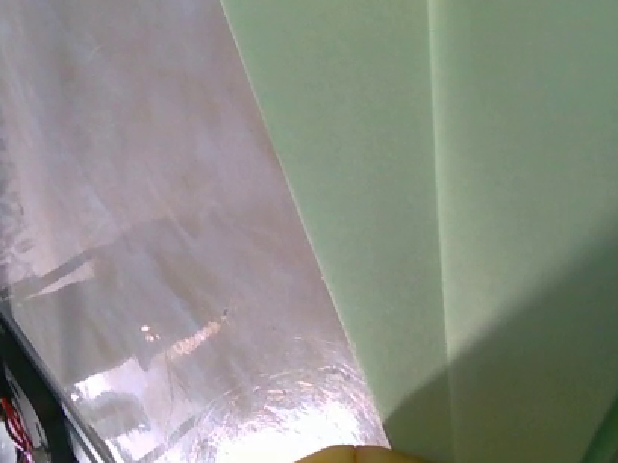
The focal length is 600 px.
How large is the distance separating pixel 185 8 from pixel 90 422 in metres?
0.202

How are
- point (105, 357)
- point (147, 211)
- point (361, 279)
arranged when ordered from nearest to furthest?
1. point (361, 279)
2. point (147, 211)
3. point (105, 357)

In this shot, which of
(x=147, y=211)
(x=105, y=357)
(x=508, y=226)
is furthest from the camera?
(x=105, y=357)

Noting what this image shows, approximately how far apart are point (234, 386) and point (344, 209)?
2.39 inches

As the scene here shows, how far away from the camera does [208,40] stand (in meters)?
0.096

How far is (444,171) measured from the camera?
0.220 feet

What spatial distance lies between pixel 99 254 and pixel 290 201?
0.098 metres

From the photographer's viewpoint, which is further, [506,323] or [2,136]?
[2,136]

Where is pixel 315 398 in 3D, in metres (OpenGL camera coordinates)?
(0.001, -0.029, -0.101)

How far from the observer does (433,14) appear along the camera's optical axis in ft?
0.200

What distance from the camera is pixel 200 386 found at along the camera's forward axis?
0.462ft

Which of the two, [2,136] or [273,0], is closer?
[273,0]

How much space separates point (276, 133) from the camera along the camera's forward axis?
0.291 ft

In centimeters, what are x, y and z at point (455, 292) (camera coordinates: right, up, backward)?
(1.8, -0.7, -7.1)

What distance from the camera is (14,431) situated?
344mm

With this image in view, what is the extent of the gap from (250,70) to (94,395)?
0.583 feet

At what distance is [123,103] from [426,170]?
0.082 meters

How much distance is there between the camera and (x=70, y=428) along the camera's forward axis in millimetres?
294

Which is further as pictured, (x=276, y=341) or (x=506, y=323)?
(x=276, y=341)

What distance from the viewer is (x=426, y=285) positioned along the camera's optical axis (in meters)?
0.075

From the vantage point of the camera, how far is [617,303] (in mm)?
55

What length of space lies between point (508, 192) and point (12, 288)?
284 millimetres

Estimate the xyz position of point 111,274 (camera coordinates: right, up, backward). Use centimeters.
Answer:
(-5.4, -1.2, -16.8)
